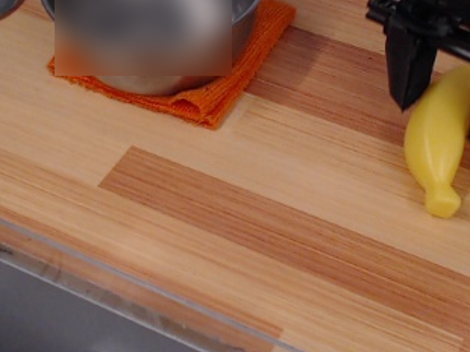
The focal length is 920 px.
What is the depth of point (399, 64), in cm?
43.8
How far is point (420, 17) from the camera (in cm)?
43.1
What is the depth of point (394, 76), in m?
0.45
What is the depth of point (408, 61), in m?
0.43
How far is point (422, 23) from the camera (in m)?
0.43
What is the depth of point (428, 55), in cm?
45.1
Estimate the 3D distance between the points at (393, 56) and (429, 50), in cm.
2.3
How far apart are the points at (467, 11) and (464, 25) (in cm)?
0.6
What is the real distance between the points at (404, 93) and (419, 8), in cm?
4.5
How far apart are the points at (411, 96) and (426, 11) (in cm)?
4.6
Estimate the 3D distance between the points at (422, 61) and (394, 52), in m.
0.02
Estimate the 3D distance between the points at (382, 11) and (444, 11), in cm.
4.0
